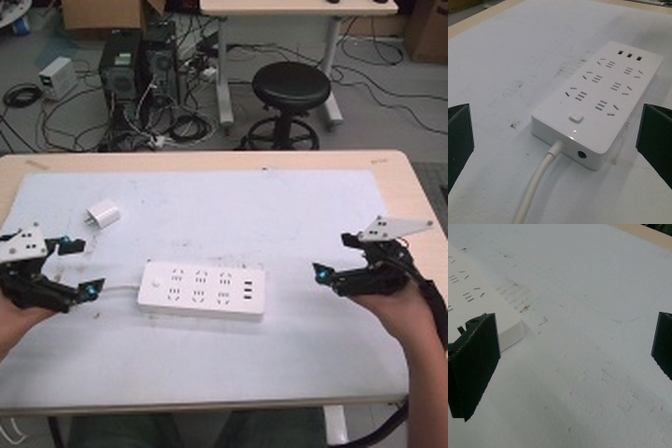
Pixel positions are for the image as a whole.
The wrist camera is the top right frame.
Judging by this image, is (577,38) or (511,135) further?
(577,38)

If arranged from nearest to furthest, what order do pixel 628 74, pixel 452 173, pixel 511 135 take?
pixel 452 173
pixel 511 135
pixel 628 74

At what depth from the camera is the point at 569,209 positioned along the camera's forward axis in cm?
17.7

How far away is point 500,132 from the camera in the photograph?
228mm

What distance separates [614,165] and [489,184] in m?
0.125

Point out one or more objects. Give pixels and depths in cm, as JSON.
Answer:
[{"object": "strip", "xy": [599, 100], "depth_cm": 23.6}]

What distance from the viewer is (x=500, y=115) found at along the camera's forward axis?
24.7 cm

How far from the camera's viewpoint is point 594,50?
0.375 meters

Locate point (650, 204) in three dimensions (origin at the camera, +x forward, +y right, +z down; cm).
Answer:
(18.7, 7.8, 8.2)

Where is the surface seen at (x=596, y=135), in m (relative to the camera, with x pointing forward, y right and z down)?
(0.199, 0.034, 0.023)

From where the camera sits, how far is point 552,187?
0.188 metres

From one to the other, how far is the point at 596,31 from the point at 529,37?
14.3 centimetres

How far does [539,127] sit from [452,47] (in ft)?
0.884

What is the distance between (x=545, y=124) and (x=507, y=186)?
69mm

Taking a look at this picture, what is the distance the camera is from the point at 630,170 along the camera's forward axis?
21.0cm

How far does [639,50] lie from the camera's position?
1.057 ft

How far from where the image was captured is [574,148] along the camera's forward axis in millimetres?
198

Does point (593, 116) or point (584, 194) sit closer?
point (584, 194)
